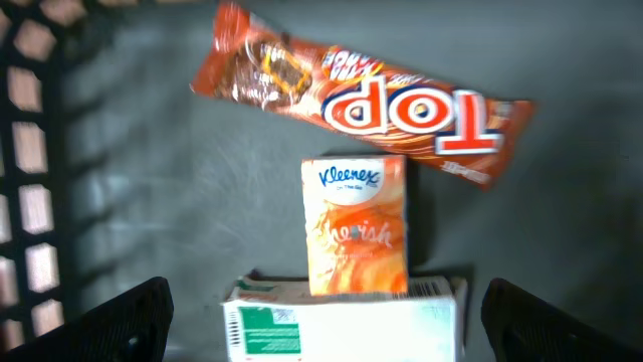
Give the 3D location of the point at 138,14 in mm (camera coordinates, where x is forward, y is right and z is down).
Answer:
(187, -108, -97)

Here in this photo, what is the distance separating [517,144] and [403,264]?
0.303ft

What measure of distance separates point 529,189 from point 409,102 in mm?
86

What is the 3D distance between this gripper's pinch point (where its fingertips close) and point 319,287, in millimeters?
82

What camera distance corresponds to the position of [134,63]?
0.195 m

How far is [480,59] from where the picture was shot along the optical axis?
17.7 centimetres

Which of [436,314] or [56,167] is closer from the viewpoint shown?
[436,314]

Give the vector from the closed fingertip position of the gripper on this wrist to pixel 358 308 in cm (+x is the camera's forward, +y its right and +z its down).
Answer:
(7.9, 1.9, 3.4)

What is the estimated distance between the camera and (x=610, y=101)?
0.173 meters

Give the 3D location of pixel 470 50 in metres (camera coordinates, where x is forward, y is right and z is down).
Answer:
(0.177, 0.080, -0.071)

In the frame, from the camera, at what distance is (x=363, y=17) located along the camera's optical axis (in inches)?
7.07

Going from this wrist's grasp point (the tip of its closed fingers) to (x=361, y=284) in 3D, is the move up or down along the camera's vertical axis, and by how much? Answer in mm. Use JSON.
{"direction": "down", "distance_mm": 20}

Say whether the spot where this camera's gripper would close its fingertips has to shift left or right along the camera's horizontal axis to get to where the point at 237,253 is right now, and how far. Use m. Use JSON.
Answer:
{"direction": "left", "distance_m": 0.053}

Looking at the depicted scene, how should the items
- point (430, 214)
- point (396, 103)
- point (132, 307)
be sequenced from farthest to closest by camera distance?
1. point (430, 214)
2. point (396, 103)
3. point (132, 307)

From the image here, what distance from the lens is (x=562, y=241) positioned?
182 mm

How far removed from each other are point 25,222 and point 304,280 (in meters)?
0.160

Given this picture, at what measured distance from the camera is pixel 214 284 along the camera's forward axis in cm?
20.7

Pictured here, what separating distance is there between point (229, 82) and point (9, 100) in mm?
114

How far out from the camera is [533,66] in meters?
0.175

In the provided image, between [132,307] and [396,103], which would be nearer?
[132,307]

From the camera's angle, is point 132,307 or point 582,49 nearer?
point 132,307

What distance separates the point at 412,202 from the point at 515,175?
5.9 centimetres

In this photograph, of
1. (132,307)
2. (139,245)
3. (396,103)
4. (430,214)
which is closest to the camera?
(132,307)

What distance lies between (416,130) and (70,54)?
0.204 m

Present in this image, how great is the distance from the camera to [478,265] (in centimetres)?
18.8

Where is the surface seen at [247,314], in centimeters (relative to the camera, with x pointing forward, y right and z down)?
(18.3, -4.3, 7.5)

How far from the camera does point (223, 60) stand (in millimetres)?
179
